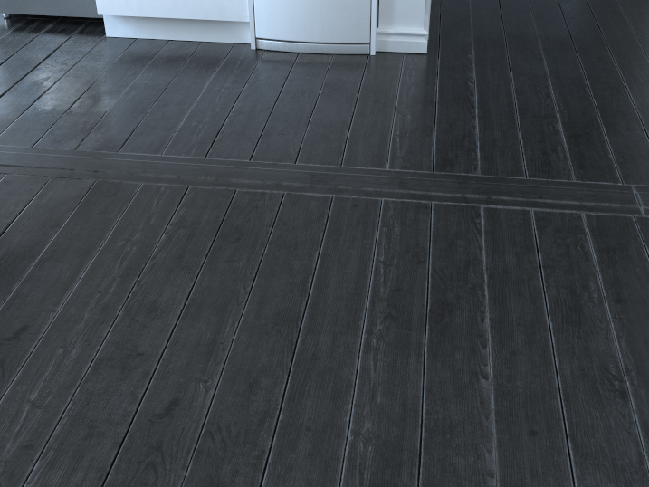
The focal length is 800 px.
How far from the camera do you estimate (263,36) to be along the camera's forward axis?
154 inches

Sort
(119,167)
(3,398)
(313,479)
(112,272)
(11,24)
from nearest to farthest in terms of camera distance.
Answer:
(313,479), (3,398), (112,272), (119,167), (11,24)

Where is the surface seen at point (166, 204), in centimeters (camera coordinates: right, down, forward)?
(-55, -14, 278)

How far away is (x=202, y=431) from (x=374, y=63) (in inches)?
91.5

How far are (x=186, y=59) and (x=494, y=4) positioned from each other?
187 centimetres

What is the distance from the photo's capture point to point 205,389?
2065 mm

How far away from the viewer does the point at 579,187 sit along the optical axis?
284 centimetres

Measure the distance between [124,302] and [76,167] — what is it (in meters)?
0.85

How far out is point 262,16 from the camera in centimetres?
385

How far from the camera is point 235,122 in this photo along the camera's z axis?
3288mm

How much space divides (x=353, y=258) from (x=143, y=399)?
0.79m

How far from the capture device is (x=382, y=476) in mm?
1838

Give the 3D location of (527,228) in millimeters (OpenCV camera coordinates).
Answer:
(675, -50, 2638)

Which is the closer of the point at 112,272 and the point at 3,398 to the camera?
the point at 3,398

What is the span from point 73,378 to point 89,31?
2.62 m

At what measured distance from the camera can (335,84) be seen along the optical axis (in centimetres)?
360

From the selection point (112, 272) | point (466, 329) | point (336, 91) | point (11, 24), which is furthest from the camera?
point (11, 24)

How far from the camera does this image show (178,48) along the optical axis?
13.0 ft

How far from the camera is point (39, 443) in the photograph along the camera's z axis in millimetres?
1933

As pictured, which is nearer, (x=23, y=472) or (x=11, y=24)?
(x=23, y=472)

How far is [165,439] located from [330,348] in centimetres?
49

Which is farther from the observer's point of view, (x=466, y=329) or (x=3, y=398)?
(x=466, y=329)

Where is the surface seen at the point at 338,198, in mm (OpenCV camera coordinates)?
(48, -158, 2798)
